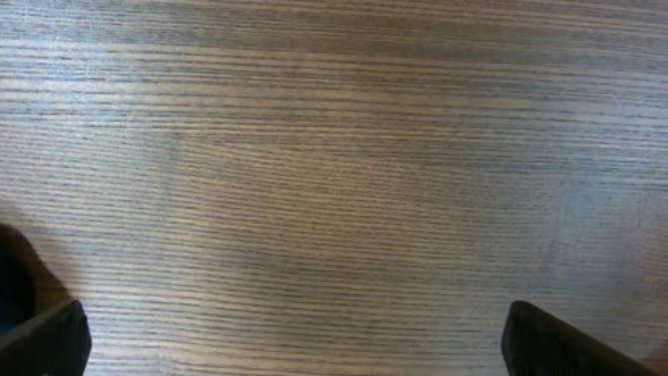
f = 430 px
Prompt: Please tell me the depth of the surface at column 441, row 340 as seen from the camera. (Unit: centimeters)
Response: About 19.6 cm.

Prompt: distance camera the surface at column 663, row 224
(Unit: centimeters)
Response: The surface at column 663, row 224 sits about 20.1 cm away.

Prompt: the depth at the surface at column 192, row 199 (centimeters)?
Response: Its depth is about 16.4 cm.

